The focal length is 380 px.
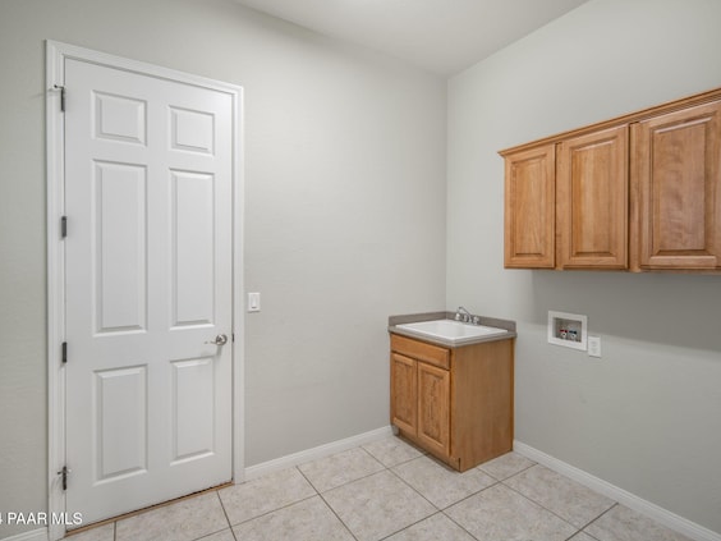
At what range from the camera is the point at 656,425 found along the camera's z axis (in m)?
2.08

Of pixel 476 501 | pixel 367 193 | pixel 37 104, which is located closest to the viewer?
pixel 37 104

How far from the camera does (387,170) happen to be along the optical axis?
3064mm

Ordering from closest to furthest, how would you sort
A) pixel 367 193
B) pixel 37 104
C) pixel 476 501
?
pixel 37 104, pixel 476 501, pixel 367 193

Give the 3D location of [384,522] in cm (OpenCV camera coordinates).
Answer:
(13, 137, 206)

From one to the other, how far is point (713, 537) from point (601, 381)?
2.72 feet

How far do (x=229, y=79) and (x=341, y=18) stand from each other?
87cm

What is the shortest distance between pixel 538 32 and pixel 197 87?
233 centimetres

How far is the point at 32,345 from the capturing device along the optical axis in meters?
1.91

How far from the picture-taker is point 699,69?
191cm

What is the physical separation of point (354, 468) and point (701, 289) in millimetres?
2277

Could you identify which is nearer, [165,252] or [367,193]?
[165,252]

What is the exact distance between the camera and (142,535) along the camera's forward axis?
1971 mm

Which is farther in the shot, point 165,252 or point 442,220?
point 442,220

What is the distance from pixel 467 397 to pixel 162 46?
286 centimetres

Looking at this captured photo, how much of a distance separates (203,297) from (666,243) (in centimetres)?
249

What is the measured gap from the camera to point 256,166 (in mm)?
2488

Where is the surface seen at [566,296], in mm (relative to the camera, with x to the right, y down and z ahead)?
(1366, 168, 2501)

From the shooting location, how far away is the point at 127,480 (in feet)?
6.97

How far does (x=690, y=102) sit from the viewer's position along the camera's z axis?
1.70 metres

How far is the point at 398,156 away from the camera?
123 inches

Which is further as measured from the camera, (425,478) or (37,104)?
(425,478)

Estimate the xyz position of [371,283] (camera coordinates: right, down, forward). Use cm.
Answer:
(9, 10, 300)
